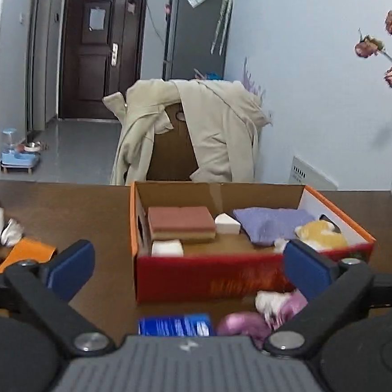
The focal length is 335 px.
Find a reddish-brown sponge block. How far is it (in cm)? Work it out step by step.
Position in the image: (181, 224)
Opposite edges: (147, 224), (214, 224)
Size in pixels = 214 - 147 = 67 px
Physical size ≈ 10.3 cm
Depth = focal length * physical size / size in pixels = 335 * 10.3 / 67 = 51.5 cm
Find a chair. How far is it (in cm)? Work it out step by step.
Position in the image: (172, 150)
Opposite edges: (154, 140), (192, 148)
Size in pixels = sqrt((192 - 154)^2 + (148 - 140)^2) = 39 px
Physical size ≈ 14.2 cm
Depth = focal length * physical size / size in pixels = 335 * 14.2 / 39 = 122.0 cm
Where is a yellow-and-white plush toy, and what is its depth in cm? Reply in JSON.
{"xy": [322, 235], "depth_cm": 45.7}
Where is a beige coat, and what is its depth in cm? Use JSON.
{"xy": [214, 127], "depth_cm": 121.1}
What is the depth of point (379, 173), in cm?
103.2
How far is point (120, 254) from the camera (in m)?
0.46
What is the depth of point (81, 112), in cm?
461.5
